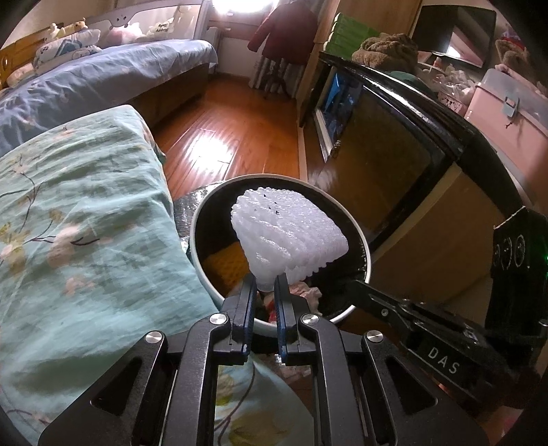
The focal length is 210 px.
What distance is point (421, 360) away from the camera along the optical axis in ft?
0.20

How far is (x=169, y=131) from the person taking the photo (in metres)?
1.08

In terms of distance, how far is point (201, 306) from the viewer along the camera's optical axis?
0.12 metres

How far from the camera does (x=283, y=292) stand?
0.312 ft

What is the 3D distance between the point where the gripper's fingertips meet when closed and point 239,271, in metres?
0.12

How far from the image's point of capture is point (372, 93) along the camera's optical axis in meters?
0.37

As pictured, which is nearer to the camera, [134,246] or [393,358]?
[393,358]

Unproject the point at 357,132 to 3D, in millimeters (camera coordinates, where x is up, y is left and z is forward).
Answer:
(224, -227, 441)

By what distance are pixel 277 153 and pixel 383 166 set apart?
92.1 cm

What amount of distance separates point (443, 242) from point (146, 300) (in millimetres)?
377

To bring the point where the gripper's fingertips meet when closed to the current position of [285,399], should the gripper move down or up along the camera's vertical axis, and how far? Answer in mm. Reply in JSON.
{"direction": "down", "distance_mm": 75}

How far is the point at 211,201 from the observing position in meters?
0.23

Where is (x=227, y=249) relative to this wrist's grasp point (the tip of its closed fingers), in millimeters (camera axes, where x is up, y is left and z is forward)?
(4, 46, 137)

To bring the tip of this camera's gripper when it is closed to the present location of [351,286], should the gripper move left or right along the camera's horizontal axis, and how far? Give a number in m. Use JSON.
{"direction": "right", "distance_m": 0.067}

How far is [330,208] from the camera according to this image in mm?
278

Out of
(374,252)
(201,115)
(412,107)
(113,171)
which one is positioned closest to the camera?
(113,171)

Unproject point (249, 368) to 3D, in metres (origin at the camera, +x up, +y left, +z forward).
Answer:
(-0.085, 0.008, 0.106)

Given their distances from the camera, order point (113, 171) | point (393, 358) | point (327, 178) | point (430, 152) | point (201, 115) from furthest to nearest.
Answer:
1. point (201, 115)
2. point (327, 178)
3. point (430, 152)
4. point (113, 171)
5. point (393, 358)

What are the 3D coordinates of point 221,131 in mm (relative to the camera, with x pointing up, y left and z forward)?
(581, 264, 1211)

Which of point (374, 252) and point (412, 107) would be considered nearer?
point (412, 107)

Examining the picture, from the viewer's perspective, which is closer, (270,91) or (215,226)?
(215,226)

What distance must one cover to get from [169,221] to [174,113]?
144.7 centimetres

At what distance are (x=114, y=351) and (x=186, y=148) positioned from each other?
1.11 meters

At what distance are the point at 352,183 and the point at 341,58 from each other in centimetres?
61.8

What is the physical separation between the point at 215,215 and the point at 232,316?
17.5 centimetres

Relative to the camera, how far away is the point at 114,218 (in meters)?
0.14

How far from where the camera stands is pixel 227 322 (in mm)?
77
